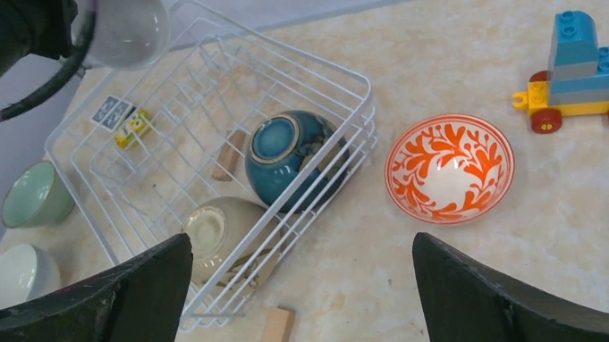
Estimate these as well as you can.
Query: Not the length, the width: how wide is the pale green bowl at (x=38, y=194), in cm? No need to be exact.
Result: 11 centimetres
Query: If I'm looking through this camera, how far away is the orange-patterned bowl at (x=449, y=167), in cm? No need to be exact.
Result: 40 centimetres
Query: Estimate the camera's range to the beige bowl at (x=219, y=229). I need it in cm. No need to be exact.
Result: 39 centimetres
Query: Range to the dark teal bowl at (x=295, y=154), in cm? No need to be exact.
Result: 40 centimetres
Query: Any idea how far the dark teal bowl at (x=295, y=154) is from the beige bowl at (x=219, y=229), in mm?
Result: 110 millimetres
